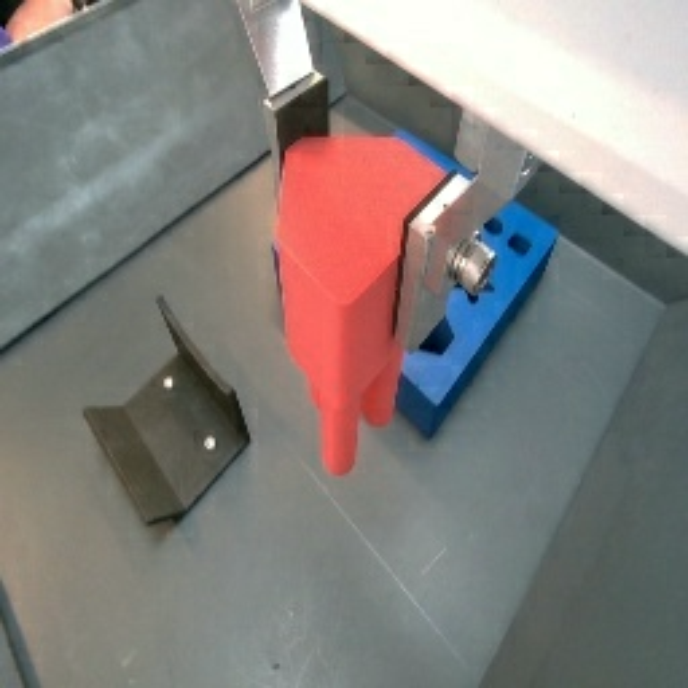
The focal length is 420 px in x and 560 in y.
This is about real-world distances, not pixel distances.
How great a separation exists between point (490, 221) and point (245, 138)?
0.357 meters

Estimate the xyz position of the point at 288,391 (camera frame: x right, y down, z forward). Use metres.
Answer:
(-0.050, 0.037, 0.444)

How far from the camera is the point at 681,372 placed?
15.53 inches

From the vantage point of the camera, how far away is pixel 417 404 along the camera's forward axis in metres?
0.394

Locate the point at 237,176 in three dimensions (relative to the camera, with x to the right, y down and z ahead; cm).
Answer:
(-14.3, -18.4, 61.0)

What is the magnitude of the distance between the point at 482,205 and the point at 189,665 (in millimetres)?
353

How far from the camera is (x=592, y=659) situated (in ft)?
0.905

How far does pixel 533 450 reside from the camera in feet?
1.323

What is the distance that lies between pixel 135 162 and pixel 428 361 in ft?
1.393

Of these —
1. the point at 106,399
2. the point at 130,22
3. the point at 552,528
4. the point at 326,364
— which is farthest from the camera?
the point at 130,22

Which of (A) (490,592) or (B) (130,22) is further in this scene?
(B) (130,22)

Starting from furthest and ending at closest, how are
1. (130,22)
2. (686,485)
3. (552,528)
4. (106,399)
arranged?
(130,22) → (106,399) → (552,528) → (686,485)

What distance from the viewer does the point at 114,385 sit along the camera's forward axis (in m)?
0.455

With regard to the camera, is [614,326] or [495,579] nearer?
[495,579]

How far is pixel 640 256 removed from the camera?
475 mm

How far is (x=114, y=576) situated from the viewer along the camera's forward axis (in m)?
0.365

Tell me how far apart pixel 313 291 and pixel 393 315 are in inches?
1.16

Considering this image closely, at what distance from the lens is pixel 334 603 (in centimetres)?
34.9

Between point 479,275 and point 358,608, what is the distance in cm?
30.0

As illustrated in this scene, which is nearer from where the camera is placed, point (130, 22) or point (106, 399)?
point (106, 399)

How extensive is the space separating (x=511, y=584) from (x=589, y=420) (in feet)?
0.512

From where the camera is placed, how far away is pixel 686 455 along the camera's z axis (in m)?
0.333

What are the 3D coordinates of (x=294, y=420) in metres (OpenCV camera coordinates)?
(-0.043, 0.059, 0.428)
